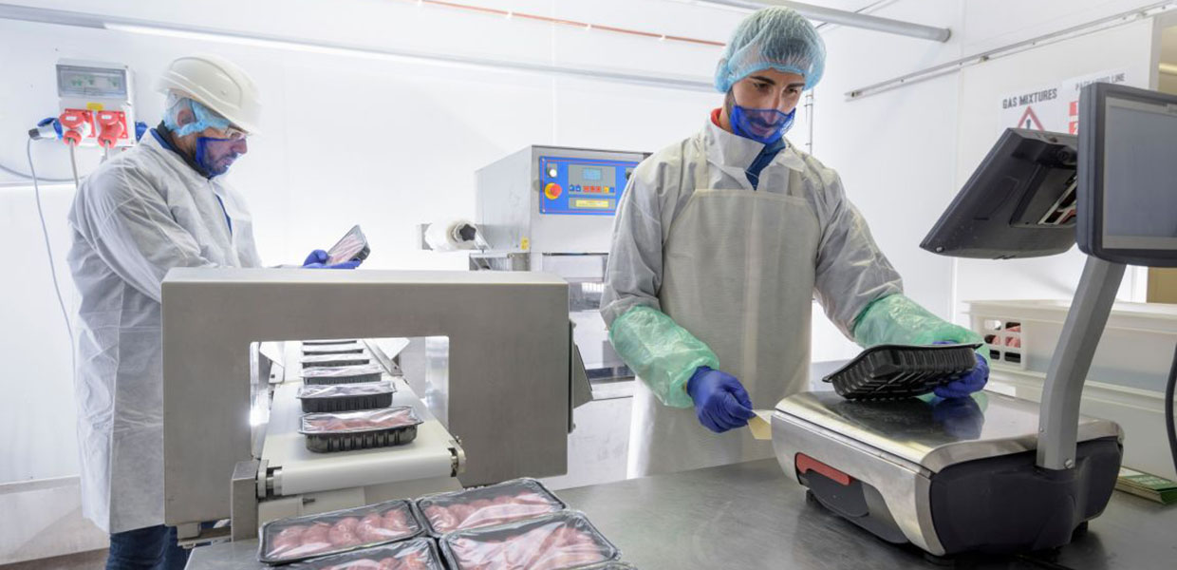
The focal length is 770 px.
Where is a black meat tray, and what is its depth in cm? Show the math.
Location: (902, 370)
Edge pixels: (824, 381), (976, 357)
Span in the image = sqrt((976 - 824)^2 + (381 - 357)^2) = 154 px
Real span: about 21.2 cm
Distance from the camera = focal length * real span / span in the image = 770 * 21.2 / 154 = 106.0 cm
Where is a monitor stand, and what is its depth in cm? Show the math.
Location: (1074, 362)
Edge pixels: (1045, 467), (1102, 260)
Span in the image = sqrt((1102 - 1045)^2 + (467 - 260)^2) = 215 px
Real span: about 26.0 cm
Distance from the camera = focal length * real span / span in the image = 770 * 26.0 / 215 = 93.1 cm
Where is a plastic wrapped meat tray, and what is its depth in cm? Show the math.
Location: (336, 531)
Edge pixels: (258, 545), (416, 517)
Span in the image = sqrt((416 - 258)^2 + (545 - 517)^2) = 160 px
Real span: about 18.1 cm
Distance from the camera = focal length * real span / span in the image = 770 * 18.1 / 160 = 87.1 cm
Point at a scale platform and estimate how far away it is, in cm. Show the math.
Location: (944, 470)
Edge pixels: (775, 444), (1111, 491)
Span in the image = sqrt((1111 - 775)^2 + (491 - 444)^2) = 339 px
Real span: about 42.4 cm
Distance from the camera = focal length * real span / span in the image = 770 * 42.4 / 339 = 96.3 cm
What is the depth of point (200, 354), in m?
0.971
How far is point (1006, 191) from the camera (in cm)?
95.3
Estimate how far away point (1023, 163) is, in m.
0.926
